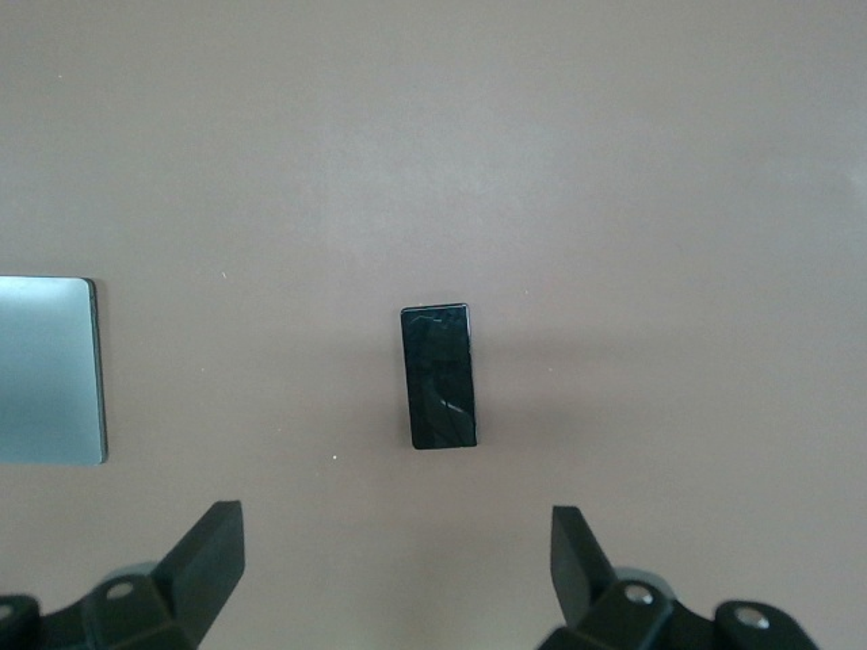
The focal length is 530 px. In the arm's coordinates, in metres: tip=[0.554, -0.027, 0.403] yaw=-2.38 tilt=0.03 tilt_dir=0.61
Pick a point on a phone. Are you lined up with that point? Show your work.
Phone: pixel (438, 358)
Where the gripper would land: (435, 341)
Error right in the image ~ 0.003 m
Error up in the image ~ -0.018 m
Image right, in the arm's axes = (cos(yaw), sin(yaw)) = (cos(-2.38), sin(-2.38)) = (-0.724, -0.690)
Image up, in the arm's axes = (-sin(yaw), cos(yaw)) = (0.690, -0.724)
Move = error right * image right + error up * image up = 0.003 * (-0.724, -0.690) + (-0.018) * (0.690, -0.724) = (-0.015, 0.011) m
Target = tip + move = (0.554, -0.027) + (-0.015, 0.011) = (0.539, -0.016) m
Length of the move = sqrt((-0.015)**2 + 0.011**2) = 0.019 m
Lined up (within 0.02 m)? 0.019 < 0.02, so yes
